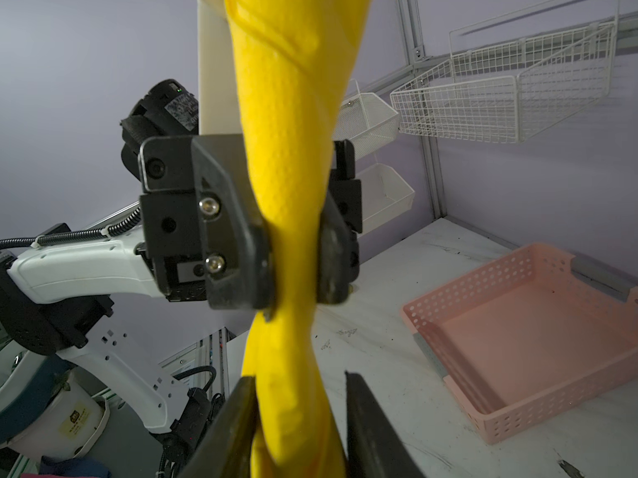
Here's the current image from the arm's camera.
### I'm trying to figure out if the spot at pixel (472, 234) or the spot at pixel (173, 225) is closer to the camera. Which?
spot at pixel (173, 225)

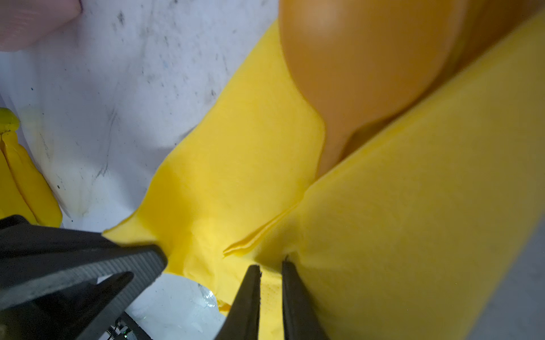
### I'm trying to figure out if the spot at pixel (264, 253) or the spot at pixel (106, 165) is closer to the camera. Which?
spot at pixel (264, 253)

